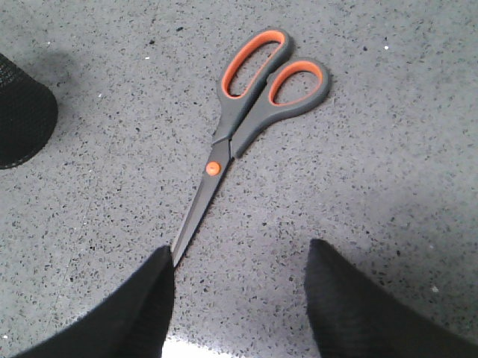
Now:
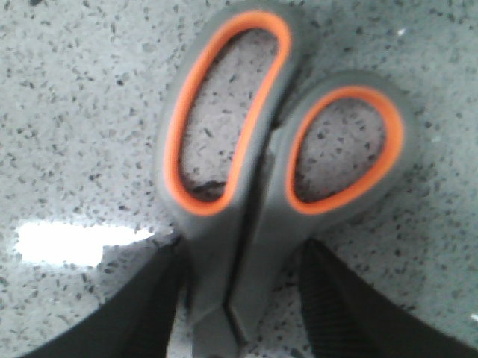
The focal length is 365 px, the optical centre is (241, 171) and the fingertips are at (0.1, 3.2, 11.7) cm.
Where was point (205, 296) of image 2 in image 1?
[222, 130]
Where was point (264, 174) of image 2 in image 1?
[262, 89]
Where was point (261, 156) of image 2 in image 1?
[262, 83]
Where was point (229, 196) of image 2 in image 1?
[245, 93]
